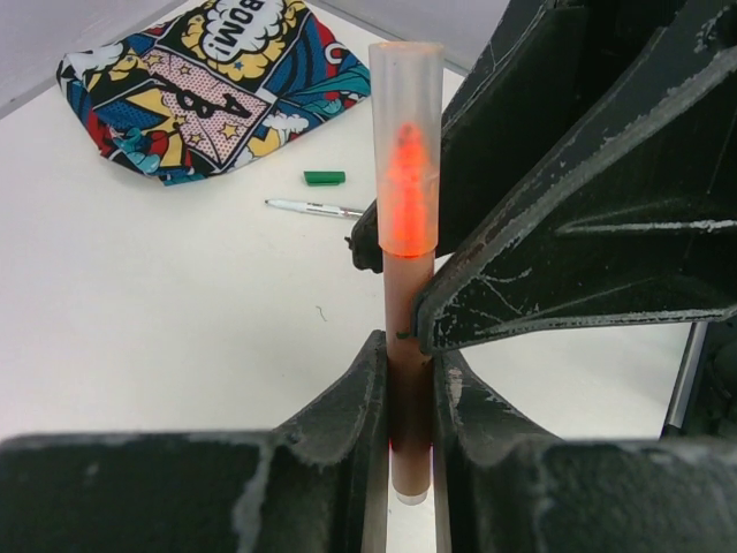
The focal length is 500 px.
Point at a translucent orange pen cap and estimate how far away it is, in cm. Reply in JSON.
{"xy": [405, 62], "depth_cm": 8.0}
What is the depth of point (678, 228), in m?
0.108
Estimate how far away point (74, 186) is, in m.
0.470
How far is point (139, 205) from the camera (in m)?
0.469
